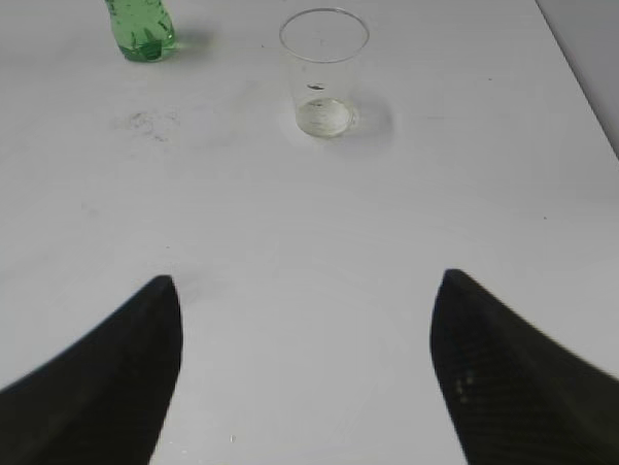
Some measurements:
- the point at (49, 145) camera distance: 18.1 inches
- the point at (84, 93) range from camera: 19.7 inches
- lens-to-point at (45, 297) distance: 14.6 inches
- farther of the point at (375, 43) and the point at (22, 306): The point at (375, 43)
